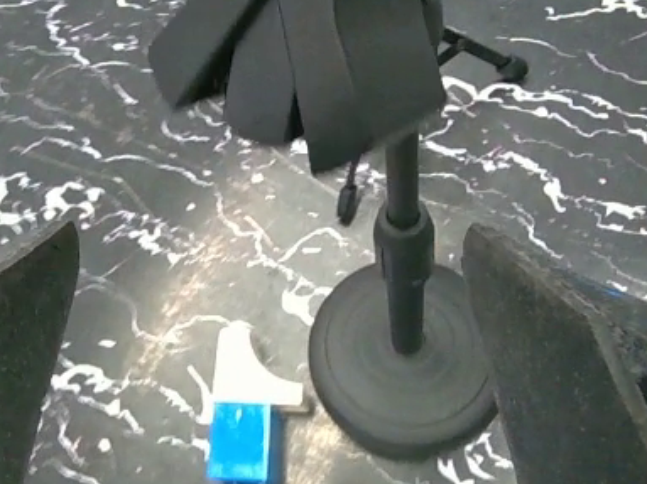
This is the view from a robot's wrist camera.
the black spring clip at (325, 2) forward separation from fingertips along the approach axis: 0.009 m.
